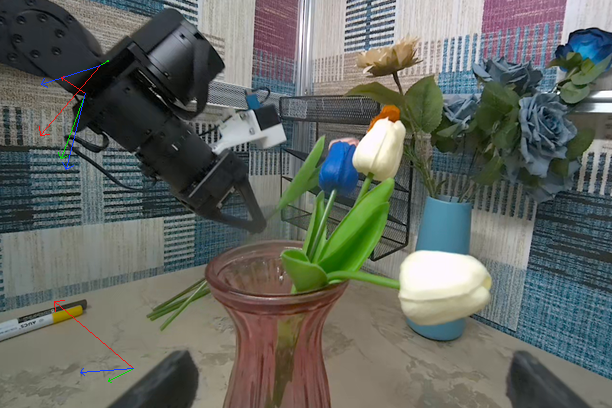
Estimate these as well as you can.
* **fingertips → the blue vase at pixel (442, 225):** 440 millimetres
